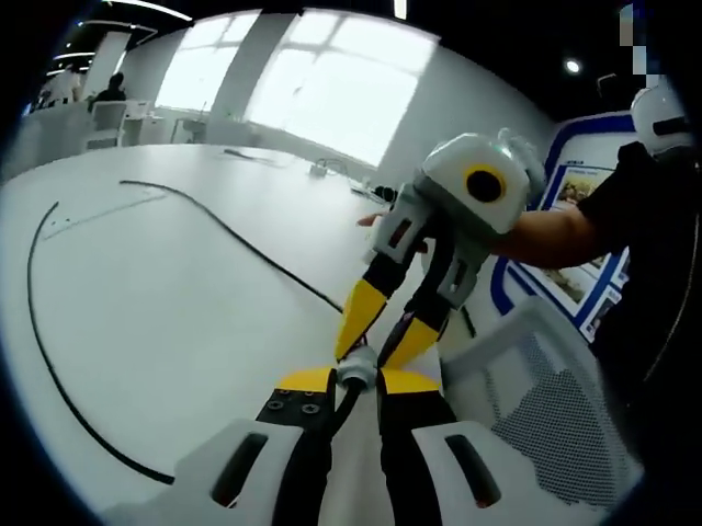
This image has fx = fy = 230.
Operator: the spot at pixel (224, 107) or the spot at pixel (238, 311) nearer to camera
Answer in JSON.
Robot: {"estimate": "spot at pixel (238, 311)"}
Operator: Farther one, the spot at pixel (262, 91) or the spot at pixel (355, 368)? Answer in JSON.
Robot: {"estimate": "spot at pixel (262, 91)"}
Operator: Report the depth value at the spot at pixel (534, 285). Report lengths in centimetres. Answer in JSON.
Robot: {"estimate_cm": 148}
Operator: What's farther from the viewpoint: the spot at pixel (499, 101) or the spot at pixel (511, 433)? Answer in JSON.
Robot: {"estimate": "spot at pixel (499, 101)"}
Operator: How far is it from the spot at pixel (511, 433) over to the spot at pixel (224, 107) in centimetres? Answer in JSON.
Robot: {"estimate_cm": 342}
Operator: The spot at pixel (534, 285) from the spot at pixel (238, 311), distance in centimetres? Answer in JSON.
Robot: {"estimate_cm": 203}
